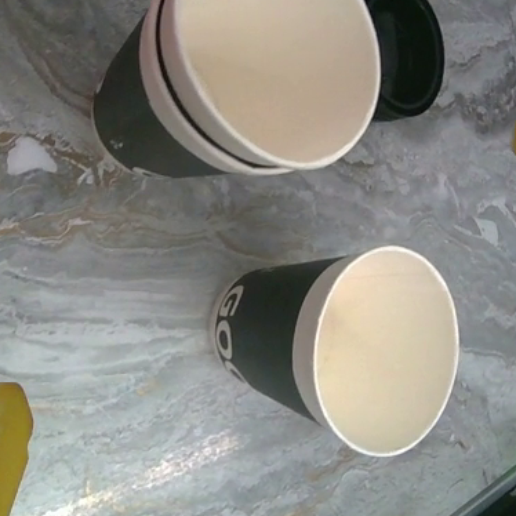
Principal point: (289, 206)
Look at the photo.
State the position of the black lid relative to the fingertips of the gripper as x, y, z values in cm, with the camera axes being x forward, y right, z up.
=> [28.9, 8.2, 16.3]
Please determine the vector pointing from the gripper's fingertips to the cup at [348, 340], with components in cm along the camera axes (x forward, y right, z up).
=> [19.2, 3.0, -3.5]
